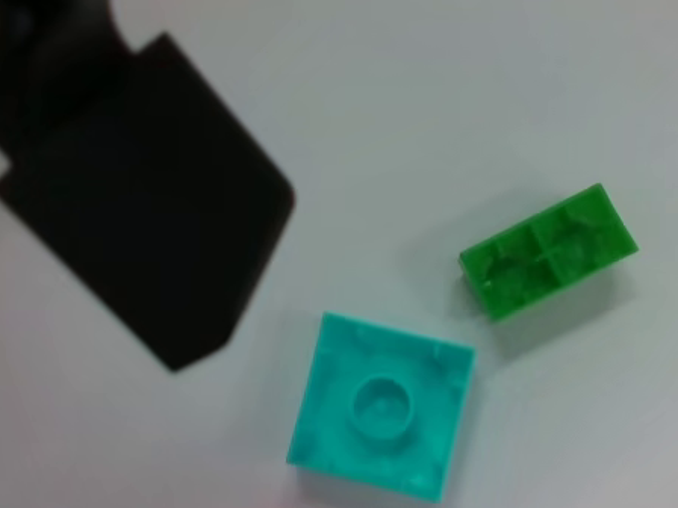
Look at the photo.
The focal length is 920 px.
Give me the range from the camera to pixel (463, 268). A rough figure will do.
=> Approximately 19 cm.
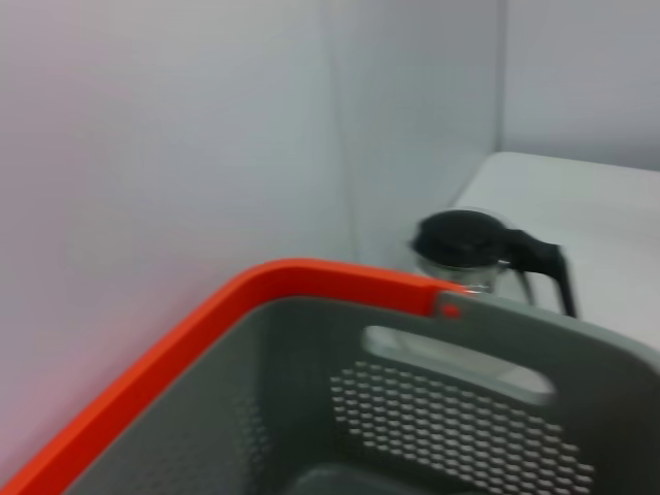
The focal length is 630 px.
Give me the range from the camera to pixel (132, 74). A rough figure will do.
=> Approximately 30 cm.
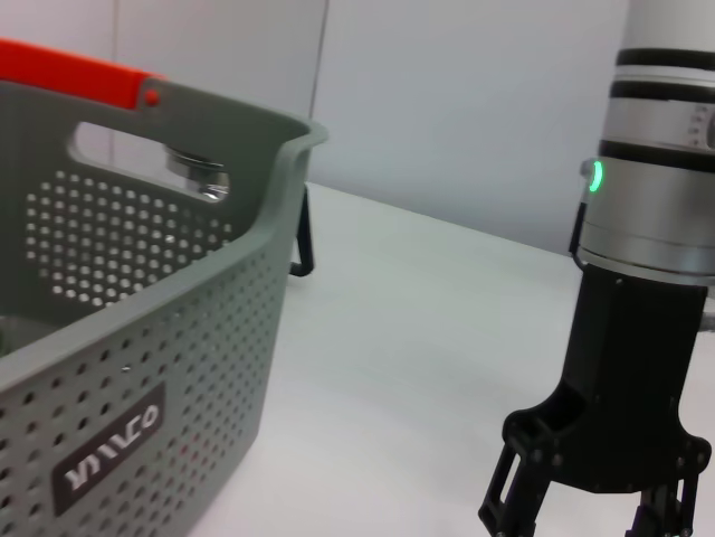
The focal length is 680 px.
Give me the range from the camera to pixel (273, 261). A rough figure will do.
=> Approximately 33 cm.
